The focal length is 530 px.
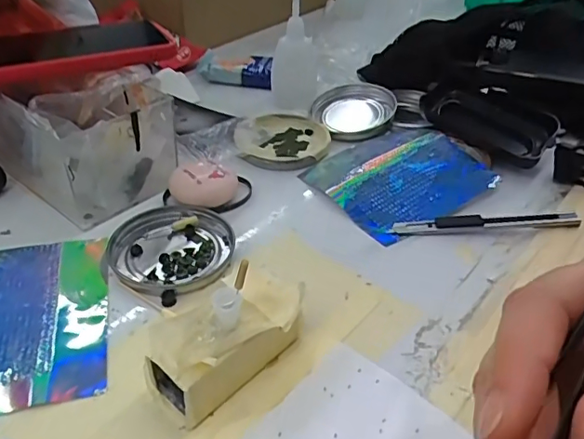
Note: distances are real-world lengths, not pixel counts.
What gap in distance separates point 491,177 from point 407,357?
0.198 m

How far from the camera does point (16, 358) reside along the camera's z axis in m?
0.279

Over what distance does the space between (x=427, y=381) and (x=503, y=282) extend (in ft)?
0.308

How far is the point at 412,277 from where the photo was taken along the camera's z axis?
0.335m

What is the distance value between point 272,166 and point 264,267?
15.1cm

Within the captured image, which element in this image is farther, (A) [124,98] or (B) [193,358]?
(A) [124,98]

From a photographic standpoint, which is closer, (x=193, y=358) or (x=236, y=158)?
(x=193, y=358)

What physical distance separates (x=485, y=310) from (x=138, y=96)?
30.0 cm

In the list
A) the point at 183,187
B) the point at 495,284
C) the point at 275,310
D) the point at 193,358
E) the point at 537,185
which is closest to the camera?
the point at 193,358

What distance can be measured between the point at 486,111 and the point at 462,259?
174 millimetres

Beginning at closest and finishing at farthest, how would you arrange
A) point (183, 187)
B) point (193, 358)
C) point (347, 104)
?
point (193, 358)
point (183, 187)
point (347, 104)

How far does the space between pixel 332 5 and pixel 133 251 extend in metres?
0.585

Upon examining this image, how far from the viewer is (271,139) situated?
0.471 m

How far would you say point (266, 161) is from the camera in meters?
0.436

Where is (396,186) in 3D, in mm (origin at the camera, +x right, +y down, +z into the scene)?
(80, -25, 405)

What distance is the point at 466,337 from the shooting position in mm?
299

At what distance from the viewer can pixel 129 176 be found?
1.271ft

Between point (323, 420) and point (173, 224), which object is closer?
point (323, 420)

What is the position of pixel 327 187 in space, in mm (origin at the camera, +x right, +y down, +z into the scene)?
(27, -25, 407)

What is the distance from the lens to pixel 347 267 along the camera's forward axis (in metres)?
0.344

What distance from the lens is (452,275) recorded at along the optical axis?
1.110ft

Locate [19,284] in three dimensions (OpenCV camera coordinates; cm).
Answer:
(-16.5, 3.9, 32.2)

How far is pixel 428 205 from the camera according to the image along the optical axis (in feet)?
1.289
